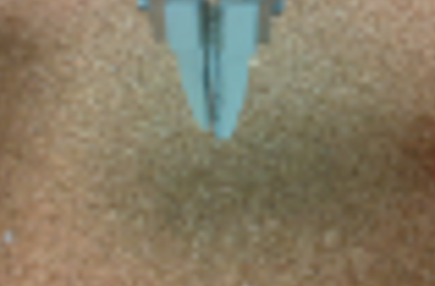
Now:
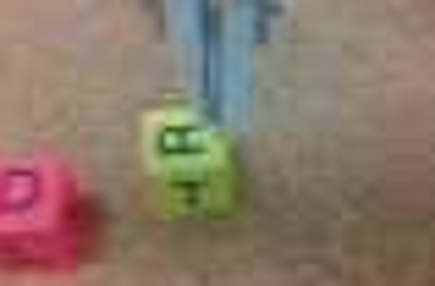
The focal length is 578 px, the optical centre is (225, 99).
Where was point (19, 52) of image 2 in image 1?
out of view
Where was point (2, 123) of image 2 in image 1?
[424, 30]
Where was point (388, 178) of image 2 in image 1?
out of view
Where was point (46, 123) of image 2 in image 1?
out of view
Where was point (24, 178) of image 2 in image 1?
out of view
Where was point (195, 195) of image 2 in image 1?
out of view
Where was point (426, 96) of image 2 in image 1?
out of view
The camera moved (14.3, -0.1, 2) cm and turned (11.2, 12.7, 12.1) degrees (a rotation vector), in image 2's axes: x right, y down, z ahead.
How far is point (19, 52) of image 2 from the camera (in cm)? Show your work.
Match in image 1: out of view, so can't triangulate
Depth by eye ≈ 32.7 cm
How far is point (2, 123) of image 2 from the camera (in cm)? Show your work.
Match in image 1: (424, 30)
Lens distortion: small
Without the rotation = (424, 30) rotated by (-11.2, -12.7, -12.1) degrees = (282, 119)
Parallax in x = 282 - 2 = 280 px
Pixels from centre = 282 - 225 = 57 px
Depth = (focal length · move right - pixels from centre · move ahead) / parallax = (578 · 14.3 - 57 · 2) / 280 = (8265.4 - 114) / 280 = 8151.4 / 280 = 29.1 cm
